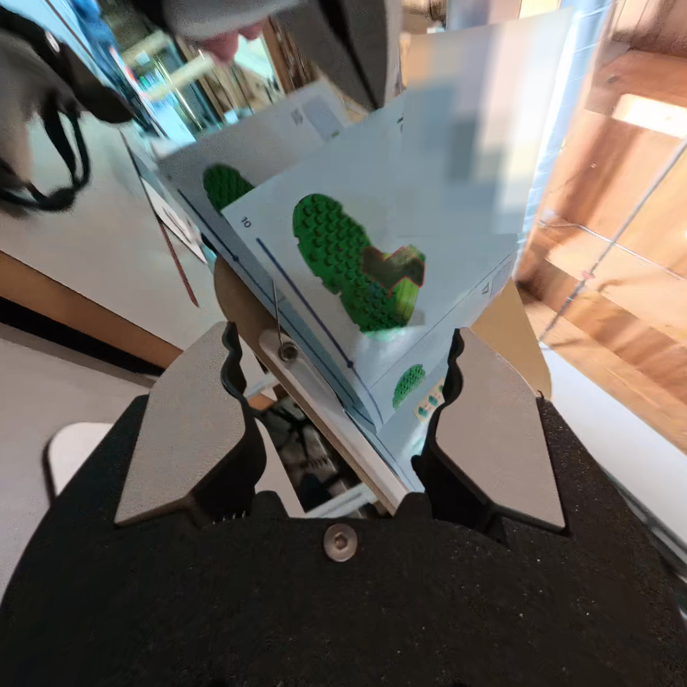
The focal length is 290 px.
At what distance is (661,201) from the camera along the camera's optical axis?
6.841 ft

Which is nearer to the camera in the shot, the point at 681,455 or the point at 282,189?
the point at 282,189

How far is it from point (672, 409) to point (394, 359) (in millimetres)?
4351

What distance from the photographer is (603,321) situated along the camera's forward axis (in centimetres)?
313.2

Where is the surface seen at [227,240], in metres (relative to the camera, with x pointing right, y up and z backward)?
(-0.068, 0.060, -0.168)

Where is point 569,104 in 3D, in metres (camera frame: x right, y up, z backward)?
(1.213, 1.282, -1.547)

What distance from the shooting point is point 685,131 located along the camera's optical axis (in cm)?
152.5

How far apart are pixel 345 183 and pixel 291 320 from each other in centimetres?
8.5

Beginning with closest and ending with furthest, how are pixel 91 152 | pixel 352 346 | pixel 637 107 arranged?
1. pixel 352 346
2. pixel 91 152
3. pixel 637 107

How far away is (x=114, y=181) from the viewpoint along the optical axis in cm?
51.6

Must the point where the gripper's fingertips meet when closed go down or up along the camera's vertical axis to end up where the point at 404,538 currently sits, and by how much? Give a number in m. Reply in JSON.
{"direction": "down", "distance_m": 0.044}

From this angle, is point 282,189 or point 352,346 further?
point 352,346

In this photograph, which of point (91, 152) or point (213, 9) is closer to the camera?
point (213, 9)

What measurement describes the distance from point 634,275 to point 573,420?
5.355ft

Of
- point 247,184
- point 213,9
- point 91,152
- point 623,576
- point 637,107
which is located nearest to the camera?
point 623,576

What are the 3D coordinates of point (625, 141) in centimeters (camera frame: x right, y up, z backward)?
(201.0, 144.1, -205.6)

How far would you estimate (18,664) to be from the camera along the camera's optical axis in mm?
40

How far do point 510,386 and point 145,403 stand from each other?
0.351 ft

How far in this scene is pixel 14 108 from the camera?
219mm

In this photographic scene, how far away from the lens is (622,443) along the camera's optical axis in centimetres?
298.0

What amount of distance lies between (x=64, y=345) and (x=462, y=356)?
12.99 inches

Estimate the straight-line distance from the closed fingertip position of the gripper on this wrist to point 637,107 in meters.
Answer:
2.58

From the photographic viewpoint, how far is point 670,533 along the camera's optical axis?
8.701 ft

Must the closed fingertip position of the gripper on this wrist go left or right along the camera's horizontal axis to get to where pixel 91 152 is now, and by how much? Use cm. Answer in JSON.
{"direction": "left", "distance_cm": 44.3}

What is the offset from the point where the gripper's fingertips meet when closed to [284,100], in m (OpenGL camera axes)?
(-0.037, 0.143, -0.038)

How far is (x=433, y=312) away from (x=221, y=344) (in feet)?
0.33

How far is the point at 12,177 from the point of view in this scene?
220 mm
